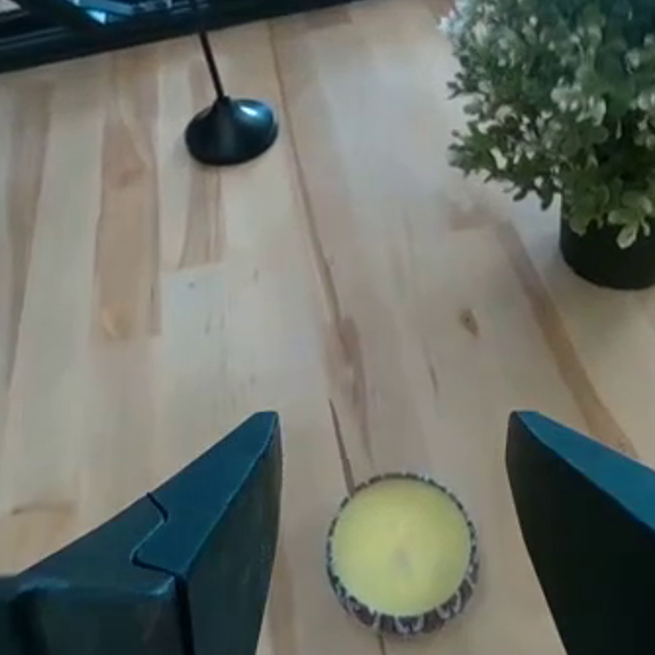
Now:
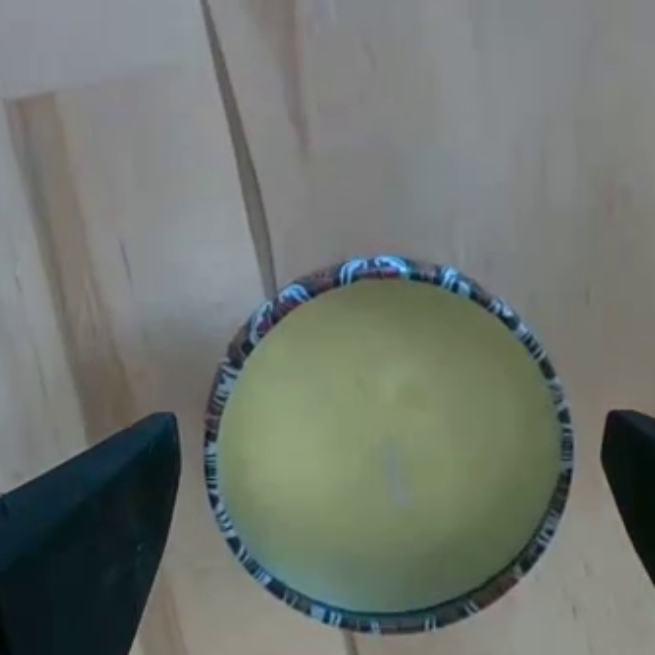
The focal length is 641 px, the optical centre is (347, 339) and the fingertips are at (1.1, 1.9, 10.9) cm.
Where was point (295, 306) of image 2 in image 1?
[363, 487]
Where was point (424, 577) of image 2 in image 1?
[423, 601]
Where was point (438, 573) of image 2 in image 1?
[428, 598]
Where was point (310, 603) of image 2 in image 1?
[376, 615]
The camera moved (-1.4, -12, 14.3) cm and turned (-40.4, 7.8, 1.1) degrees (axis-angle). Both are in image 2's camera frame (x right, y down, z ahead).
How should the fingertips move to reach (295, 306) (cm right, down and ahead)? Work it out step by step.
In image 1: (363, 487)
Lens distortion: small
Corrected for the turn = (363, 487) rotated by (40.4, -7.8, -1.1) degrees = (267, 6)
Disparity in y = 6 − 306 = -300 px
Pixels from centre = 6 − 339 = -333 px
Depth = (focal length × move down − pixels from centre × move ahead) / disparity = (641 × (-12) − (-333) × 14.3) / (-300) = (-7692 − (-4761.9)) / (-300) = -2930.1 / (-300) = 9.8 cm
Right of the camera = (x − centre x) × depth / focal length = (295 − 347) × 9.8 / 641 = -0.8 cm
Down from the camera = (y − centre y) × depth / focal length = (306 − 339) × 9.8 / 641 = -0.5 cm
From the fingertips = (right, down, depth) − fingertips = (-0.8, -0.5, 9.8) − (1.1, 1.9, 10.9) = (-1.9, -2.4, -1.1) cm
Between the fingers? no
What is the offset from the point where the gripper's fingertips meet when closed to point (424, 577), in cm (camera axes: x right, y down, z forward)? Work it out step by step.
In image 1: (423, 601)
Lens distortion: small
Corrected for the turn = (423, 601) rotated by (40.4, -7.8, -1.1) degrees = (331, 127)
Disparity in y = 127 − 577 = -450 px
Pixels from centre = 127 − 339 = -212 px
Depth = (focal length × move down − pixels from centre × move ahead) / disparity = (641 × (-12) − (-212) × 14.3) / (-450) = (-7692 − (-3031.6)) / (-450) = -4660.4 / (-450) = 10.4 cm
Right of the camera = (x − centre x) × depth / focal length = (424 − 347) × 10.4 / 641 = 1.2 cm
Down from the camera = (y − centre y) × depth / focal length = (577 − 339) × 10.4 / 641 = 3.9 cm
From the fingertips = (right, down, depth) − fingertips = (1.2, 3.9, 10.4) − (1.1, 1.9, 10.9) = (0.1, 2.0, -0.5) cm
Between the fingers? maybe
